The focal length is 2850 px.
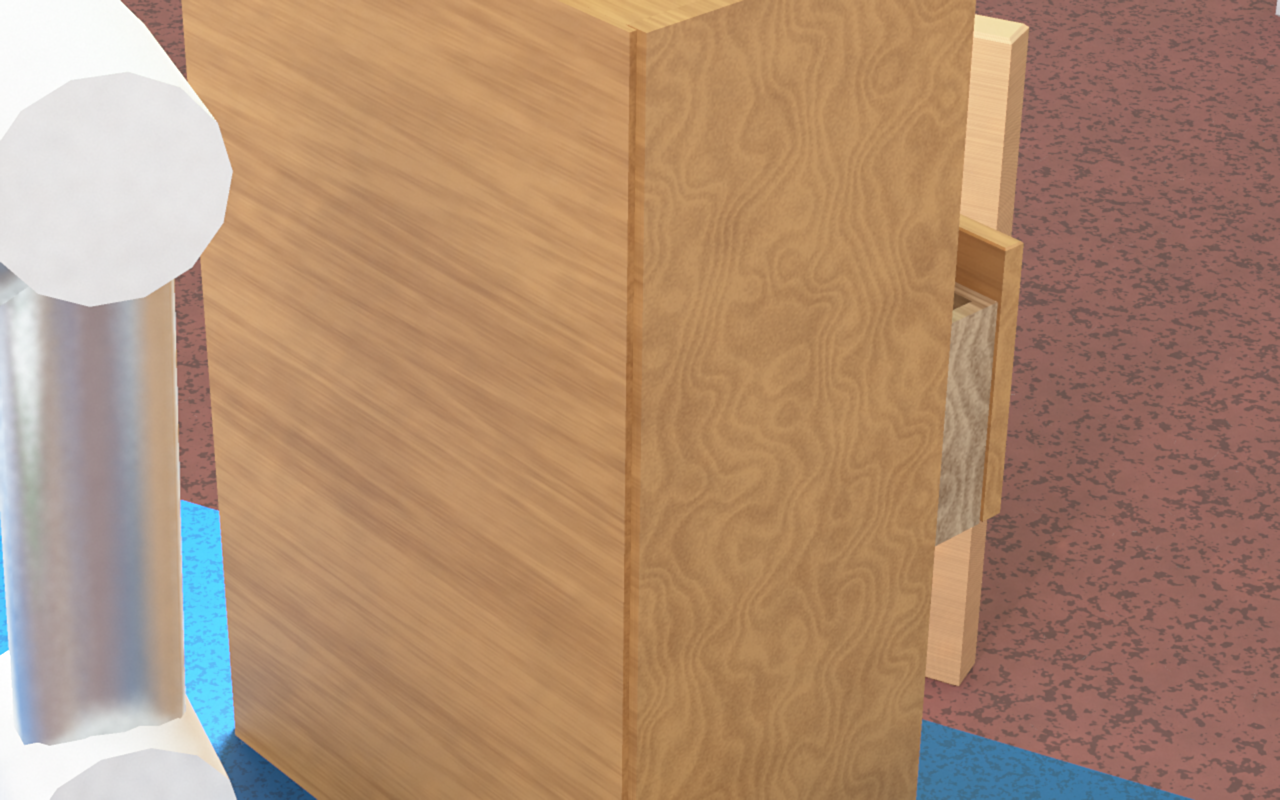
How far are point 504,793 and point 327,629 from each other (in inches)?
5.23

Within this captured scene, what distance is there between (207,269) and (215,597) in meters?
0.30

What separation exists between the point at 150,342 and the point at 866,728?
38.9 centimetres

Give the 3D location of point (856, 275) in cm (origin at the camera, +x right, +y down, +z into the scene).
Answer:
(8.9, -5.1, 116.9)

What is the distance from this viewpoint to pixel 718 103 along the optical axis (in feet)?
3.52

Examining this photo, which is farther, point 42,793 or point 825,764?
point 825,764

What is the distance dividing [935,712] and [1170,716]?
0.728ft

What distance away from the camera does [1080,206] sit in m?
3.65

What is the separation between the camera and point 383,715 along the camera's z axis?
52.70 inches

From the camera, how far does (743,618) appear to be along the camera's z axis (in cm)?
120.7

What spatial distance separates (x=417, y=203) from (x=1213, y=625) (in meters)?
1.81

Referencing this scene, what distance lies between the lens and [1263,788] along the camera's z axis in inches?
102.41

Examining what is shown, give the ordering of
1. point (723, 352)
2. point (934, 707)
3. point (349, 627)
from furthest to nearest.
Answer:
point (934, 707) > point (349, 627) > point (723, 352)

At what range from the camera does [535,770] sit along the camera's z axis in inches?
49.28

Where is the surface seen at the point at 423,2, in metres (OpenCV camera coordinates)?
(-0.085, -0.156, 1.124)

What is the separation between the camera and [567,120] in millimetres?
1078

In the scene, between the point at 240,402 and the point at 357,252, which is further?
the point at 240,402

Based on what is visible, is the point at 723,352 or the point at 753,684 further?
the point at 753,684

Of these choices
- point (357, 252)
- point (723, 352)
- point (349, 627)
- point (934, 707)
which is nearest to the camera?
point (723, 352)

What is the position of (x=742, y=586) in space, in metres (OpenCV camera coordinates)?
(0.043, 0.078, 1.198)

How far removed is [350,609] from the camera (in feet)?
4.36

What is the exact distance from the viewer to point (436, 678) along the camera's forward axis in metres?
1.29

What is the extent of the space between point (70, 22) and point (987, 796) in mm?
623
